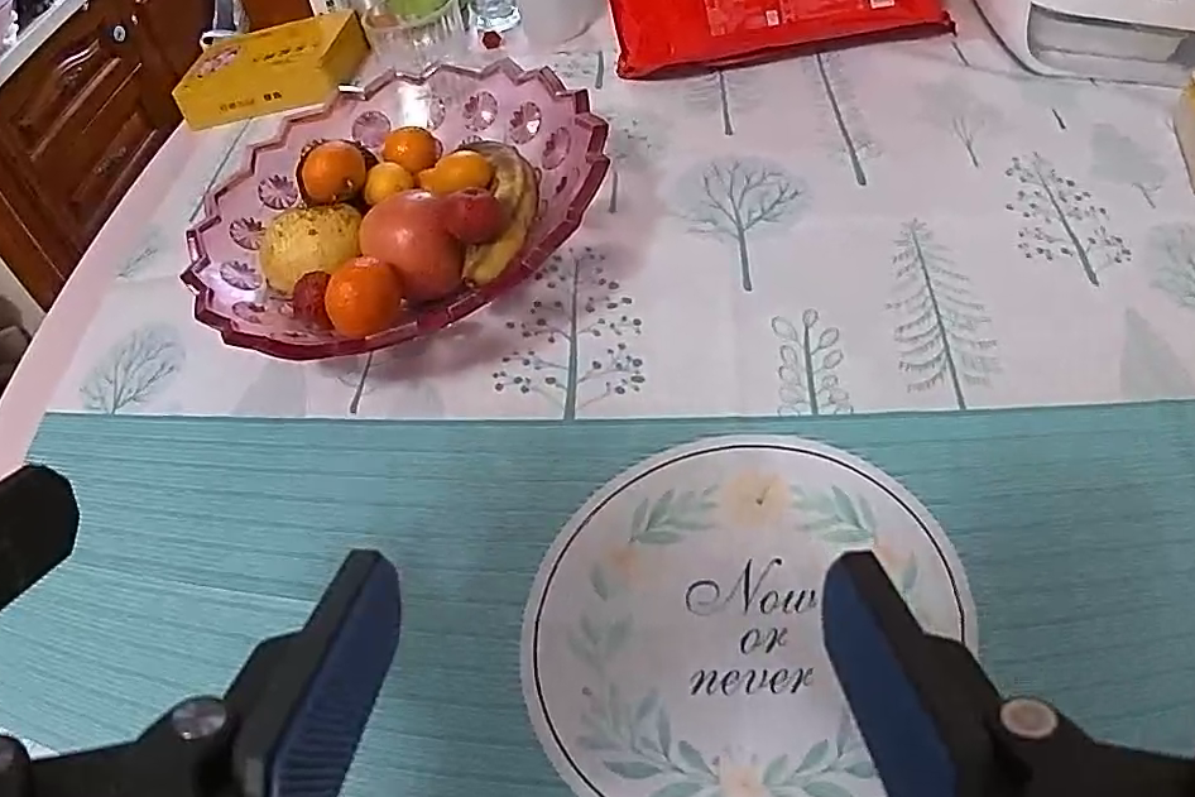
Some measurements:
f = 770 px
Prompt: Reading the photo left to right like a line of English text, do you come to the orange at column 365, row 296 before or after the photo's centre?
Response: before

Prompt: Where, right or left, would the orange at column 365, row 296 be in a left-right mirrored copy of the picture?
Response: right

